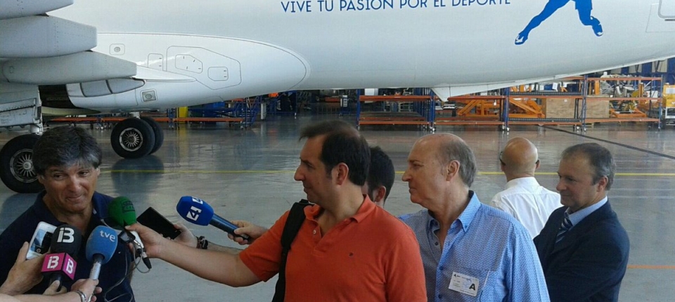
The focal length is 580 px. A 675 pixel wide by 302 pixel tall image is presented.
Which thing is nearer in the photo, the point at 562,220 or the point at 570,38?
the point at 562,220

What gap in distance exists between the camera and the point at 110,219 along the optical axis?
7.63 ft

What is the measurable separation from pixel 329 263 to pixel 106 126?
1826 cm

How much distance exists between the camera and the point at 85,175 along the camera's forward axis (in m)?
2.21

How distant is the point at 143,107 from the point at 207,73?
3.77 ft

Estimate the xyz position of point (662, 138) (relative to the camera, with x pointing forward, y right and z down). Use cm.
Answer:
(1509, 846, -32)

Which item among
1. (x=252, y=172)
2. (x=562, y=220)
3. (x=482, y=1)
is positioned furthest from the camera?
(x=252, y=172)

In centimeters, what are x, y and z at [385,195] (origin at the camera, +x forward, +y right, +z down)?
(277, 23, 21)

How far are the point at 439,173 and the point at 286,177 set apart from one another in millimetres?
7223

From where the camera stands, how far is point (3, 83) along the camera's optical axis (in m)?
7.91

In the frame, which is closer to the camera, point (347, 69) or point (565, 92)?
point (347, 69)

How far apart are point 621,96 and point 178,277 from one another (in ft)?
73.1

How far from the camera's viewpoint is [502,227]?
2.08m

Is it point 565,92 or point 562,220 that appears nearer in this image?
point 562,220

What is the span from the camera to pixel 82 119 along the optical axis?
1859 cm

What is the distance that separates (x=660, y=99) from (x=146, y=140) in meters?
15.7

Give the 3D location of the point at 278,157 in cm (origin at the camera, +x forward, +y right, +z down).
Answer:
(1159, -119, 13)

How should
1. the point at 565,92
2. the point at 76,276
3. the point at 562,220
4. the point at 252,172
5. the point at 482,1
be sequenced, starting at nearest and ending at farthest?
the point at 76,276 < the point at 562,220 < the point at 482,1 < the point at 252,172 < the point at 565,92

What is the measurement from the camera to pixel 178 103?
8805 millimetres

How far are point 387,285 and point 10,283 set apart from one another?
1.16 meters

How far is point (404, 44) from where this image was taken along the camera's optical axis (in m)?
8.23

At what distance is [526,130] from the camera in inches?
690

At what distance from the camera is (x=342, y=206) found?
1.96 meters
